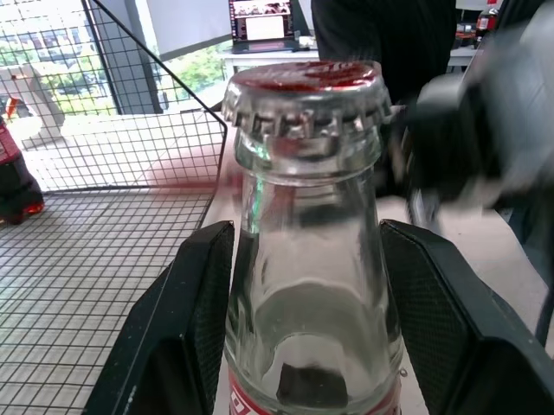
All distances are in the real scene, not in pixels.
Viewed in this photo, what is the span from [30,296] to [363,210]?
0.29m

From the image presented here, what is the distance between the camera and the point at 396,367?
9.5cm

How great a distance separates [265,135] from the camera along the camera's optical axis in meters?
0.07

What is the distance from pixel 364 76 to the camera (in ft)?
0.25

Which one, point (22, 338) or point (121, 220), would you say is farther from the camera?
point (121, 220)

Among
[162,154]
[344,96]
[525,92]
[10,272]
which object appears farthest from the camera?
[162,154]

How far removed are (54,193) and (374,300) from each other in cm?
43.3

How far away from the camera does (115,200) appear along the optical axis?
383mm

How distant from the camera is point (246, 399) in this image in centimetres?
9.8

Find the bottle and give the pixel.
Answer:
[312,295]

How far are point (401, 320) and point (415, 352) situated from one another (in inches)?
0.41

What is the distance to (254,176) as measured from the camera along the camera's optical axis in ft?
0.27

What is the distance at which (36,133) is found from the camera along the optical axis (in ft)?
1.75

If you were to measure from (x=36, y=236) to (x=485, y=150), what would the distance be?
1.256 ft

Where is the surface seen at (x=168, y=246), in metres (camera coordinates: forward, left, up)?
(0.303, 0.097, -0.033)

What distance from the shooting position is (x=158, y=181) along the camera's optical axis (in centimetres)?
40.5

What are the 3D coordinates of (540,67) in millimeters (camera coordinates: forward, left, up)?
(114, -89, 48)

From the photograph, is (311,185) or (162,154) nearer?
(311,185)

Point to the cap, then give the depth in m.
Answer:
[303,86], 0.072 m
